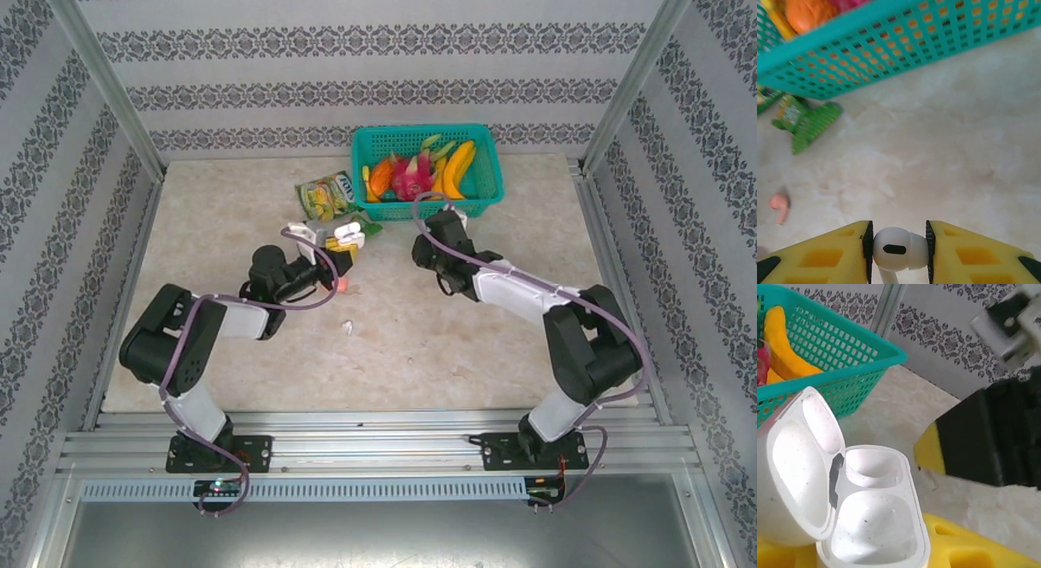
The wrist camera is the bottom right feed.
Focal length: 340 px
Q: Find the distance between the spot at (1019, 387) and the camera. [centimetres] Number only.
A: 20.3
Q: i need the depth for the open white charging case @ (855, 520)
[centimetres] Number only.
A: 6.9
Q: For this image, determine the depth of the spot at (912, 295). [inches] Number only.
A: 30.2
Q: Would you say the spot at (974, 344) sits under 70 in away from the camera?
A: yes
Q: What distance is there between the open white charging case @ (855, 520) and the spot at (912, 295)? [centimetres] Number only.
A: 76.7
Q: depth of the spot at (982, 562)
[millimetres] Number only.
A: 70
